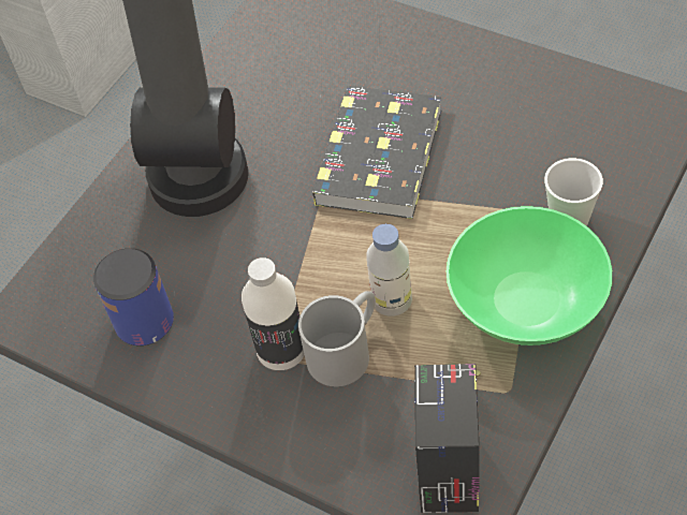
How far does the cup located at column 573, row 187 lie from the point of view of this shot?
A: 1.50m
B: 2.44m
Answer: A
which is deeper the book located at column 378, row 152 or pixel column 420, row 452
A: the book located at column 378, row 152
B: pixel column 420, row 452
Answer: A
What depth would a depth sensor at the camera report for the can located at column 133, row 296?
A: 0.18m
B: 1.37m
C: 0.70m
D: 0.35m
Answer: B
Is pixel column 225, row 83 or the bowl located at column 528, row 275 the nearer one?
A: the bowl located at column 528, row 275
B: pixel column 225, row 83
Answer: A
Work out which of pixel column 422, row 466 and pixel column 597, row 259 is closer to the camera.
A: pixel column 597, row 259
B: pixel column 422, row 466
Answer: B
